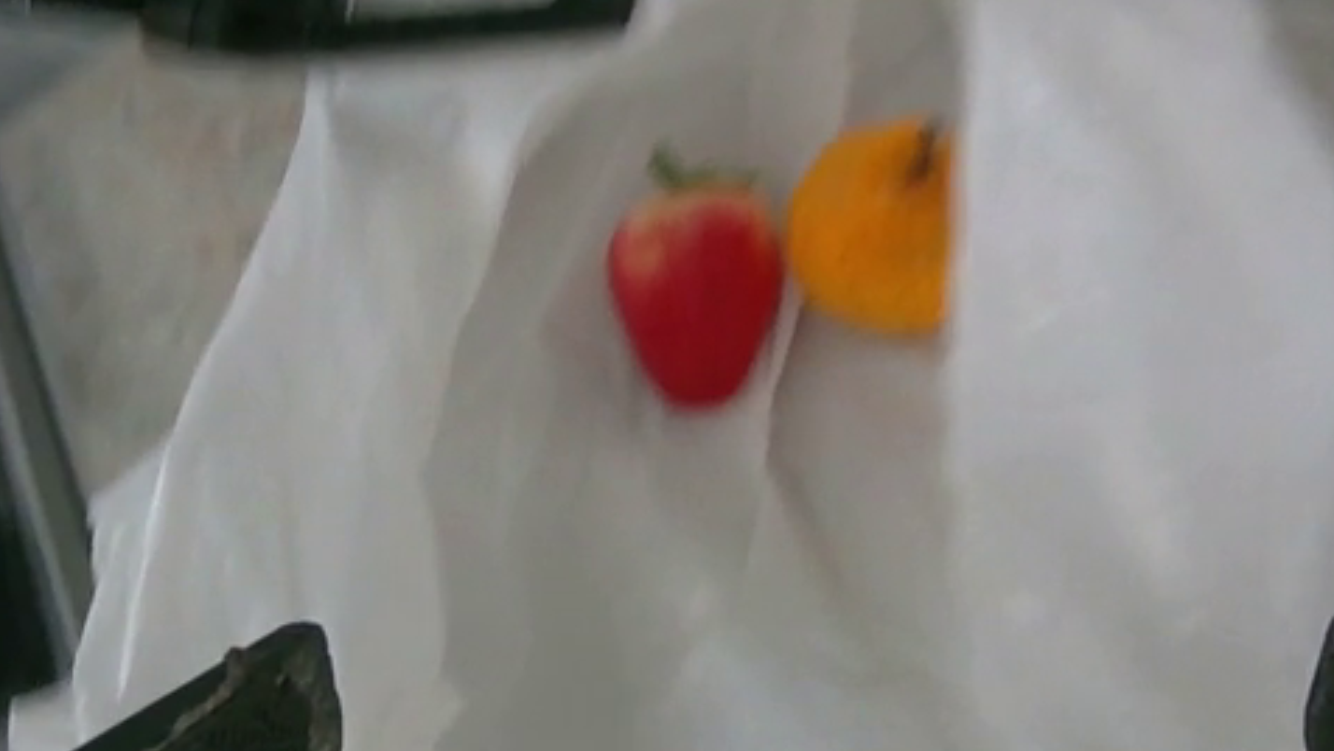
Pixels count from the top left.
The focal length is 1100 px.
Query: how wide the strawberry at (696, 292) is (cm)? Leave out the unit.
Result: 5.5
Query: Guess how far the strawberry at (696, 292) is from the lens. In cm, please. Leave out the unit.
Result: 34.6
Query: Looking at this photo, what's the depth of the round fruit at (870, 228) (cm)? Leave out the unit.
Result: 31.4
